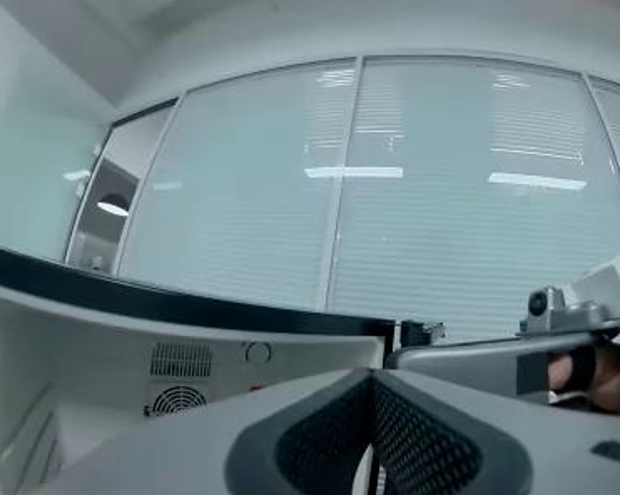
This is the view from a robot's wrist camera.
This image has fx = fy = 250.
Please compute the straight-line distance between the spot at (335, 229) and the spot at (480, 106). (in m) Digits only.
=> 0.766
Find the distance between the spot at (335, 229) and the camera. (in m) Digits only.
=> 0.820
the depth at the spot at (545, 89) (m)? Digits only.
=> 0.683
What's the distance to the spot at (520, 117) from the camera position (m)? Digits only.
=> 0.698
I'm trying to figure out if the spot at (480, 106) or the spot at (512, 221) is closer to the camera. Which?
=> spot at (512, 221)
The spot at (263, 57) and the spot at (186, 54): which of them is farther from the lens?
=> spot at (186, 54)
The spot at (186, 54) from the spot at (263, 57), distance (m)? Digits only.
=> 0.905
